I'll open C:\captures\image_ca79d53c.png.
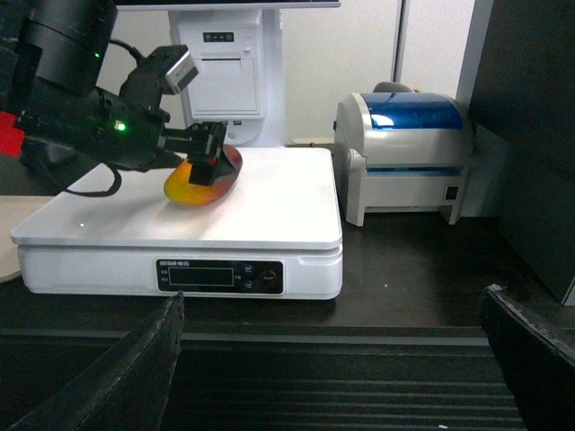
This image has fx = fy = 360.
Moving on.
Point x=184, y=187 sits 15 in from the camera.
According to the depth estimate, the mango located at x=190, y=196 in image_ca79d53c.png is 16 in from the camera.
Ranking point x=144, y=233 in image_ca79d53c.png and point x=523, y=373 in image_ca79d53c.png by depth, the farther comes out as point x=144, y=233 in image_ca79d53c.png.
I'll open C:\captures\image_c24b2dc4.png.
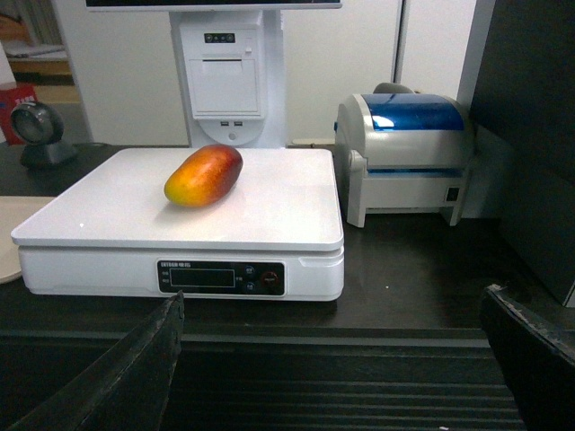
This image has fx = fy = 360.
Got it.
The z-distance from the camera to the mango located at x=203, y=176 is 16 in.
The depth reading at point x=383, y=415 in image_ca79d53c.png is 18 in.
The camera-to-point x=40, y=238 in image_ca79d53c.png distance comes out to 15 in.
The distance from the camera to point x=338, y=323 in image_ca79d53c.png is 15 in.
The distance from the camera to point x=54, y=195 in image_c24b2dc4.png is 26 in.
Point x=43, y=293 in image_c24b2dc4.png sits 16 in from the camera.
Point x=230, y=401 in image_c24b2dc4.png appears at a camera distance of 17 in.
